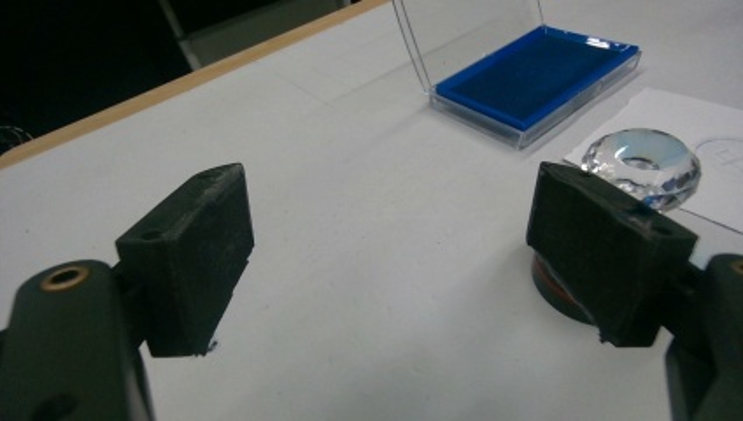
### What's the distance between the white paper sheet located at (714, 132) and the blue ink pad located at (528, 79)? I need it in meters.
0.116 meters

